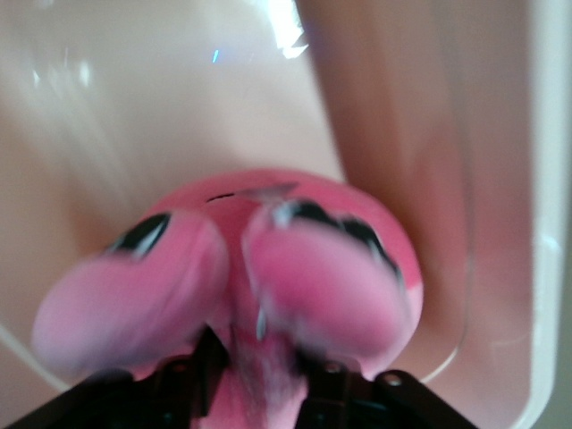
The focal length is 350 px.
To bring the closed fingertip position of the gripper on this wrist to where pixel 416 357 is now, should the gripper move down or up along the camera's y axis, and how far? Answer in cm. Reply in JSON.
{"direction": "down", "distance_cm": 4.0}

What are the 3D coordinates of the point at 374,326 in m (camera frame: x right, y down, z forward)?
(0.030, 0.039, 0.121)

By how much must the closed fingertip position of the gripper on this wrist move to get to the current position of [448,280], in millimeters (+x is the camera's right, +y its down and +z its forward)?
(110, -20, 50)

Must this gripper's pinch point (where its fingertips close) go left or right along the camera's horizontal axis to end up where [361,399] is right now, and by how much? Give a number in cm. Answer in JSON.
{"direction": "right", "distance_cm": 3.4}

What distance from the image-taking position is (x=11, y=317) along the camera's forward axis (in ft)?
0.56

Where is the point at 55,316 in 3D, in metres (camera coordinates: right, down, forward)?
(-0.074, 0.032, 0.109)

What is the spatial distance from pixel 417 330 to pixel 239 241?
0.17m

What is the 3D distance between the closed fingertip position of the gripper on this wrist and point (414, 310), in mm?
85

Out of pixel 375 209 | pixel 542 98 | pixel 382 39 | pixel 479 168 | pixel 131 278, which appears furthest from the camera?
pixel 375 209

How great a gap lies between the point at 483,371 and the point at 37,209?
0.28m

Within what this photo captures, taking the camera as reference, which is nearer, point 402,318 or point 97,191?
point 402,318

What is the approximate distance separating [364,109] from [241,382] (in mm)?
176

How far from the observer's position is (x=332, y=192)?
0.697ft

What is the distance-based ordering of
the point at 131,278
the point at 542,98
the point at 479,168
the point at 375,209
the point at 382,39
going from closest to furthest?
the point at 131,278, the point at 542,98, the point at 479,168, the point at 382,39, the point at 375,209

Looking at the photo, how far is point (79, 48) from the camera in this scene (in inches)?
7.69

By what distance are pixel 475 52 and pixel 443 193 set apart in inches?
2.85

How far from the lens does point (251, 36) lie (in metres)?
0.21

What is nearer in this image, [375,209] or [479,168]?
[479,168]

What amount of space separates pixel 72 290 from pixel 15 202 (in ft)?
0.40

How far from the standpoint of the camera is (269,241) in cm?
13.2

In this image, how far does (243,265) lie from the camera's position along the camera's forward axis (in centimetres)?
13.8

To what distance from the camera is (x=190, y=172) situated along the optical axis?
237 millimetres

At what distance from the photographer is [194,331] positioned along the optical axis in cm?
12.5

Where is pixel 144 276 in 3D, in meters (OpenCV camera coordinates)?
(-0.050, 0.021, 0.119)

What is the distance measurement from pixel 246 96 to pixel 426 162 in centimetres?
11.9

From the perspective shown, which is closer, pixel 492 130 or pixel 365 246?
pixel 365 246

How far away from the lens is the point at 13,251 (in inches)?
7.36
